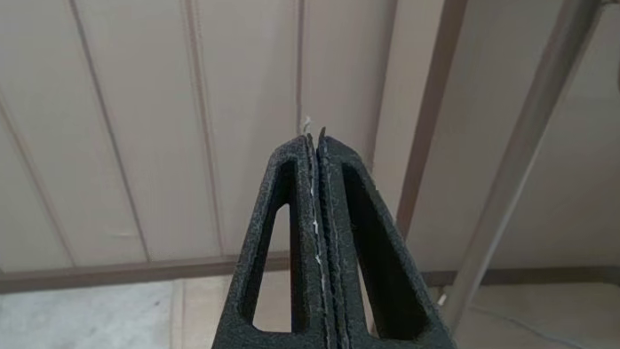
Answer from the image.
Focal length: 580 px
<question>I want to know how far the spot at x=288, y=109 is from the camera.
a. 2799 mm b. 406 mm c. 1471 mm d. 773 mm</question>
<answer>d</answer>
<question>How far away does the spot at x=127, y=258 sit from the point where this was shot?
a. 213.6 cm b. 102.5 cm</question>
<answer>b</answer>
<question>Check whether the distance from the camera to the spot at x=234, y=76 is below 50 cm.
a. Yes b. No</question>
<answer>b</answer>
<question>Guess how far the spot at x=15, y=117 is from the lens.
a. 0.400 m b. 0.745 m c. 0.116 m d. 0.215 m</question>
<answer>b</answer>
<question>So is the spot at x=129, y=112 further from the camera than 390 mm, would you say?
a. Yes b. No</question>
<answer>a</answer>
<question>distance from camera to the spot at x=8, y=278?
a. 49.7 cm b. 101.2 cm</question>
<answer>b</answer>
